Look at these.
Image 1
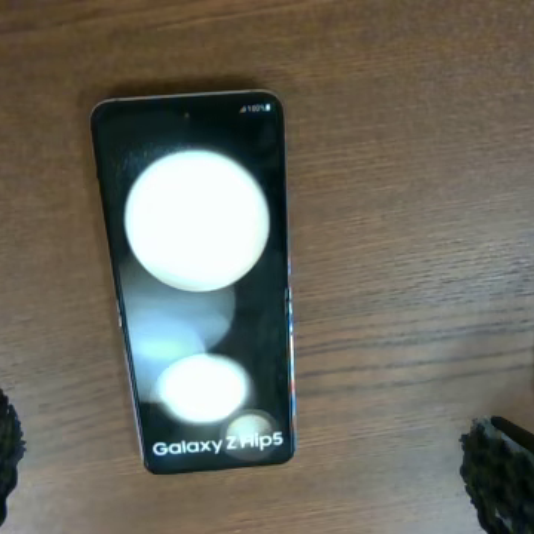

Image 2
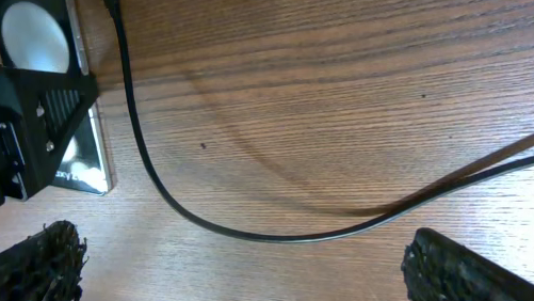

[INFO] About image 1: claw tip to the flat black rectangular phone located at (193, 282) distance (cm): 11.0
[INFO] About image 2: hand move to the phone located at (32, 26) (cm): 15.3 left, 2.8 up, 17.3 forward
